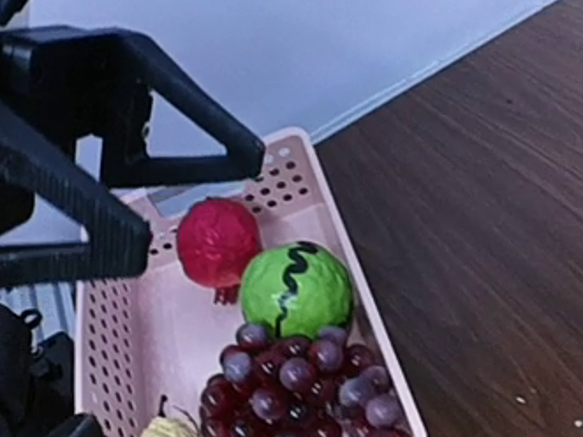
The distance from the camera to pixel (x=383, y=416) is 31cm.
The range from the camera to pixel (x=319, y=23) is 59cm.
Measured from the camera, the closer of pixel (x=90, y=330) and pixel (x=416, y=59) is pixel (x=90, y=330).
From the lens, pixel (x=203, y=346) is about 47cm away.
